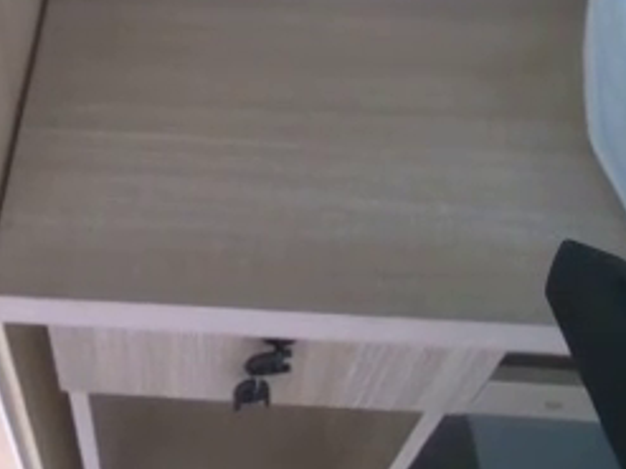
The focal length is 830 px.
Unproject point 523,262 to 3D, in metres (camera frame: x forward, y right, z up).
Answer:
(0.529, 0.118, -0.018)

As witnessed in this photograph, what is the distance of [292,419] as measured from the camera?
108.0 cm

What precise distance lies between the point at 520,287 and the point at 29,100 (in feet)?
1.068

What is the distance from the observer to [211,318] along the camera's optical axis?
474mm

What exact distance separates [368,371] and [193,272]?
148 millimetres

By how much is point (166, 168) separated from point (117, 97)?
2.73 inches

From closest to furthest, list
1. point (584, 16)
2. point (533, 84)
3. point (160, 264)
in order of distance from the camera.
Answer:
point (160, 264) → point (533, 84) → point (584, 16)

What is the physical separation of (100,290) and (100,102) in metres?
0.150

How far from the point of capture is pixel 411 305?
0.494 metres

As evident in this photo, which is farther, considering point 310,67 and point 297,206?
point 310,67

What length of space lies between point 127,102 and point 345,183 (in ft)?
0.499

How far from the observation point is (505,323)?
0.497 meters

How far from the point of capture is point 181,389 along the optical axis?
57.2 cm

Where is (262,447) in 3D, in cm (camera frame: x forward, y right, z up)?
(105.0, -6.5, -26.7)

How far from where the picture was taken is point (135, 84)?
0.570 m

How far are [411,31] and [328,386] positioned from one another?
0.262m

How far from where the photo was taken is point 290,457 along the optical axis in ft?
3.440

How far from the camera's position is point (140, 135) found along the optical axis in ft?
1.778

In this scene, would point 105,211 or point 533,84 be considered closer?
point 105,211

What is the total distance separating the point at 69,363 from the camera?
0.541 meters

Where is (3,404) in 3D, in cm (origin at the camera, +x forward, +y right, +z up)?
(58.4, -22.5, -12.4)

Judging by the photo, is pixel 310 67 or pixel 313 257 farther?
pixel 310 67

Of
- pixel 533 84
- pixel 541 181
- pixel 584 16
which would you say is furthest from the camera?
pixel 584 16
